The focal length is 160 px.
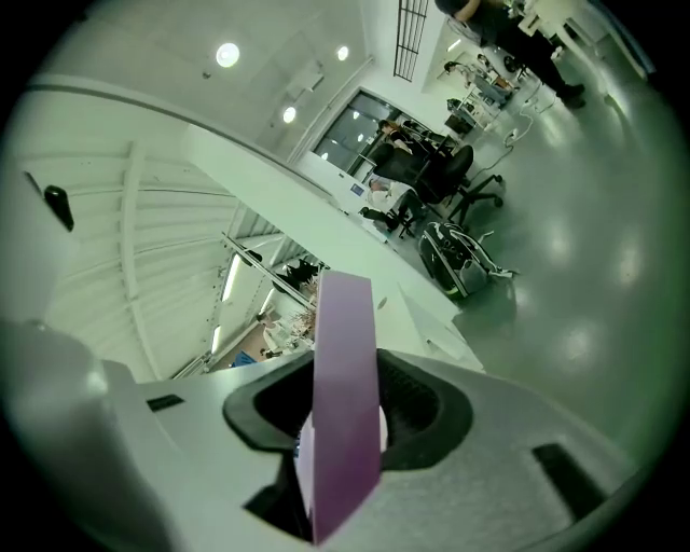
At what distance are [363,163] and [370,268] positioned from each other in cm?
615.7

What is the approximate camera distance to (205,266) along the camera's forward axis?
2321 millimetres

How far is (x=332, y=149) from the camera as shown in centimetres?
539.1

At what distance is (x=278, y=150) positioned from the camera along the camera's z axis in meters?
4.92

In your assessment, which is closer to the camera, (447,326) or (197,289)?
(447,326)

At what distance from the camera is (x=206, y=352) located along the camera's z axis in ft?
12.36

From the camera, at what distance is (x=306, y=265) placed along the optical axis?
167.8 cm

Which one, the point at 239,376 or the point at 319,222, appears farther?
the point at 319,222

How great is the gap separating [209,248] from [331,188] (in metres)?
4.63

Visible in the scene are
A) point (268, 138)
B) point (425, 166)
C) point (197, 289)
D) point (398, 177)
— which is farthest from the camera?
point (268, 138)

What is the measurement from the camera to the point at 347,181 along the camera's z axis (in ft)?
17.98

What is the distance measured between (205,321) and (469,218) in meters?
5.29

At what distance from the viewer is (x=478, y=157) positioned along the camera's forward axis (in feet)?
6.02

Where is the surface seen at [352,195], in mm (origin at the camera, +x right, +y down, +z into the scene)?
(183, -2722, 5553)

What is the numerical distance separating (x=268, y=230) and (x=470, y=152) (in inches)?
80.84

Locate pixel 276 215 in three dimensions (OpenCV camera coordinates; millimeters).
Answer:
(-382, -304, 817)

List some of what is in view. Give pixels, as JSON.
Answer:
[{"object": "folder", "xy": [343, 356]}]

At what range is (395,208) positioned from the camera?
103.77 inches
